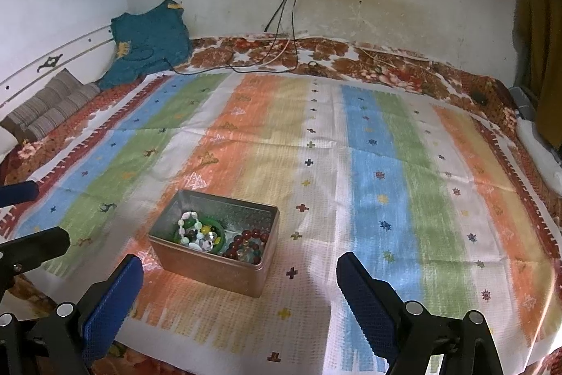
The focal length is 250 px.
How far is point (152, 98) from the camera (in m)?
0.727
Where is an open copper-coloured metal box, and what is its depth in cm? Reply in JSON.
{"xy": [212, 268], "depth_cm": 26.5}
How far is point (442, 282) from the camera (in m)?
0.257
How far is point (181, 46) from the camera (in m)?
0.975
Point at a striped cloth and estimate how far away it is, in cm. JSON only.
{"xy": [407, 168], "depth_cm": 42.8}
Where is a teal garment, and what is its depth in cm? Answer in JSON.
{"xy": [147, 42], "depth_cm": 94.3}
